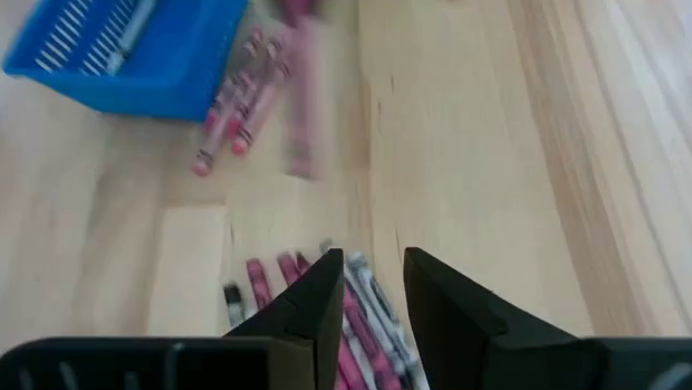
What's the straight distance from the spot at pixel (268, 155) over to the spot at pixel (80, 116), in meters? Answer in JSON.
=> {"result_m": 0.150}
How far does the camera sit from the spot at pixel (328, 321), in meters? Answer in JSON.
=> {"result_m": 0.072}
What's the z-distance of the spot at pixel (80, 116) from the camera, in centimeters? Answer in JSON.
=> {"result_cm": 26.5}
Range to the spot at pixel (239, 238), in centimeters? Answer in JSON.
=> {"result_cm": 22.2}
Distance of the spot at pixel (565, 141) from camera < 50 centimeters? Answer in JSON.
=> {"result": true}
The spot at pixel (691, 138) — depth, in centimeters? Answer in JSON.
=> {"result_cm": 22.5}
